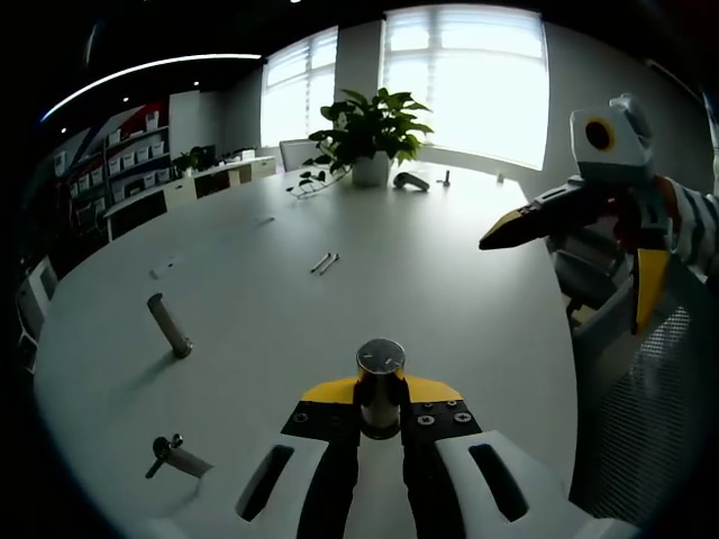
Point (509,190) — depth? About 102.8cm.
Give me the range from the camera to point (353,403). About 8.4cm.
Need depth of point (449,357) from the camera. About 19.7cm.
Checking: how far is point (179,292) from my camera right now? About 25.1cm.
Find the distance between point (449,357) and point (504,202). About 77.1cm.
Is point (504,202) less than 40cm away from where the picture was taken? No.
